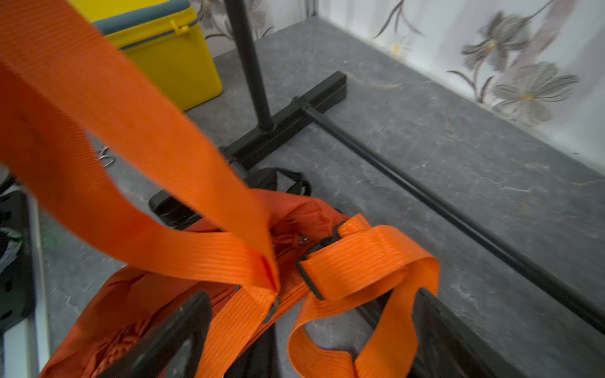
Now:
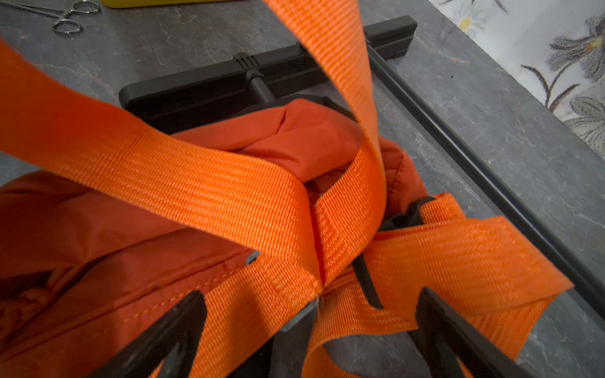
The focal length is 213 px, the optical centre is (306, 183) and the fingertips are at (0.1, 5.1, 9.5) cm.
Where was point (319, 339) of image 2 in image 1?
[296, 326]
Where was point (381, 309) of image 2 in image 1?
[324, 300]
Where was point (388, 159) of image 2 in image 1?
[308, 208]
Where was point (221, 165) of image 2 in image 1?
[204, 241]
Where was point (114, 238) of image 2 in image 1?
[164, 296]
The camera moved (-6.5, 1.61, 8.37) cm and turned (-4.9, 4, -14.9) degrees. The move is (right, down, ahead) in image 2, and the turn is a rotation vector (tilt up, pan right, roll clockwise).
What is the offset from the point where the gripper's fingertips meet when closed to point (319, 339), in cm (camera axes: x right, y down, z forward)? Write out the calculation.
Match in image 1: (296, 326)
Lens distortion: small
With the camera's turn undone = (296, 326) rotated by (4.9, -4, 14.9) degrees = (249, 294)
Shift in x = 249 - 319 = -70 px
Pixels from centre = 249 - 306 = -57 px
Depth = (focal length * move right - pixels from centre * move ahead) / shift = (213 * (-6.5) - (-57) * 8.37) / (-70) = (-1384.5 - (-477.09)) / (-70) = -907.41 / (-70) = 13.0 cm
Right of the camera: about 0.8 cm
Down from the camera: about 9.0 cm
Offset = (right, down, depth) - fingertips = (0.8, 9.0, 13.0) - (0.1, 5.1, 9.5) = (0.7, 3.9, 3.5) cm
If I closed now, would that point be between the fingertips? no
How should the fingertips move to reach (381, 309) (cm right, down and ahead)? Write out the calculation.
Match in image 1: (324, 300)
Lens distortion: small
With the camera's turn undone = (324, 300) rotated by (4.9, -4, 14.9) degrees = (282, 276)
Shift in x = 282 - 381 = -99 px
Pixels from centre = 282 - 306 = -24 px
Depth = (focal length * move right - pixels from centre * move ahead) / shift = (213 * (-6.5) - (-24) * 8.37) / (-99) = (-1384.5 - (-200.88)) / (-99) = -1183.62 / (-99) = 12.0 cm
Right of the camera: about 4.2 cm
Down from the camera: about 6.7 cm
Offset = (right, down, depth) - fingertips = (4.2, 6.7, 12.0) - (0.1, 5.1, 9.5) = (4.1, 1.6, 2.5) cm
If I closed now, would that point be between the fingertips? no
